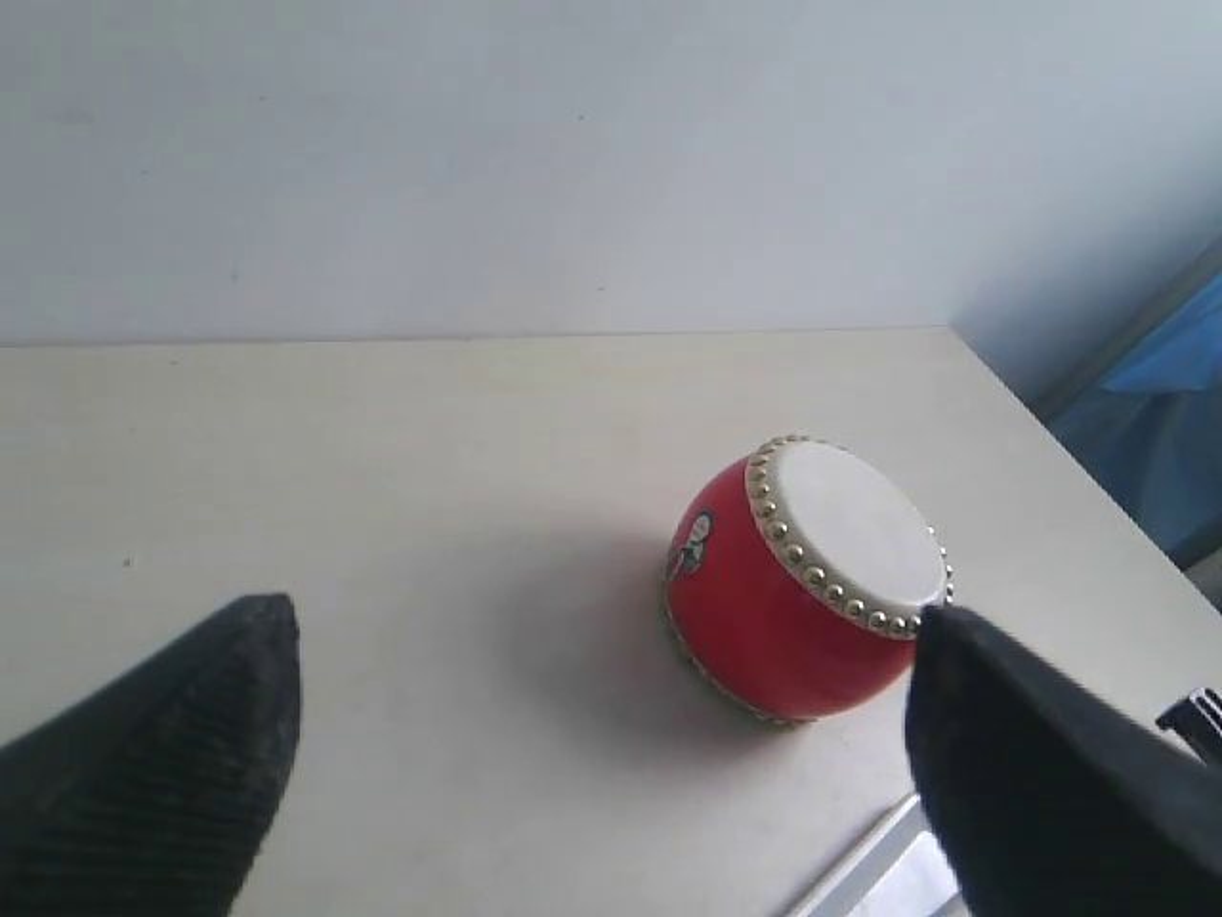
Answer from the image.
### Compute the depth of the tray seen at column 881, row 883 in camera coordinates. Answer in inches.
The depth is 18.0 in.

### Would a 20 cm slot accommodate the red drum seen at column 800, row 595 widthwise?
Yes.

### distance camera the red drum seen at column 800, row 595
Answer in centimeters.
43.4 cm from the camera.

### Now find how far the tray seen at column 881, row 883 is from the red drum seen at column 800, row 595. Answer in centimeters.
They're about 15.0 cm apart.

